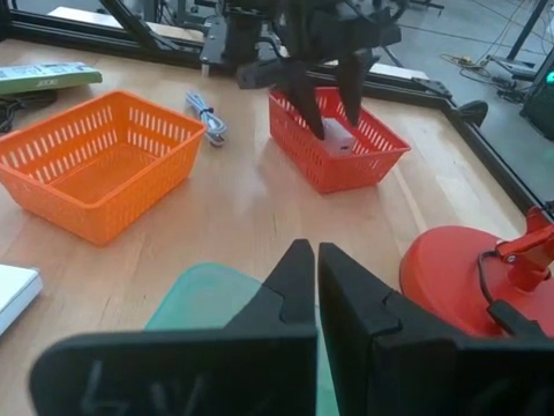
Exceeds 4 in in width: the orange bin near (85, 168)? (yes/no)
Yes
How far away from the viewer does the orange bin near (85, 168) sit? Tell me briefly.
The camera sees the orange bin near (85, 168) at a depth of 14.4 in.
